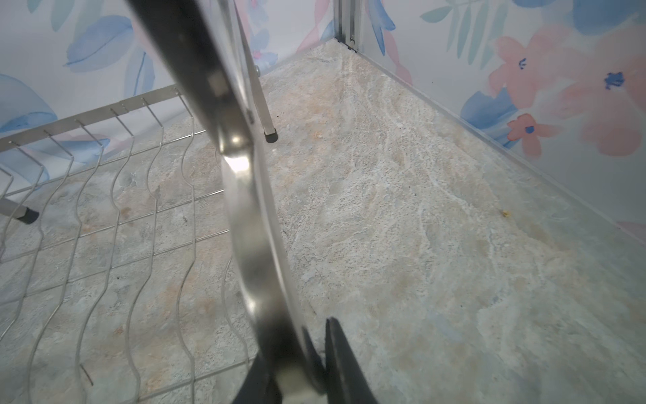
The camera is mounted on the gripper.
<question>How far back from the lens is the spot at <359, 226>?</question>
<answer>I'd estimate 0.215 meters.</answer>
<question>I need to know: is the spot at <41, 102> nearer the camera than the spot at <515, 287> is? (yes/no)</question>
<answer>no</answer>
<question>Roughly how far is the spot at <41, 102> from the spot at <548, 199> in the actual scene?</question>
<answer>Straight line: 0.557 meters.</answer>
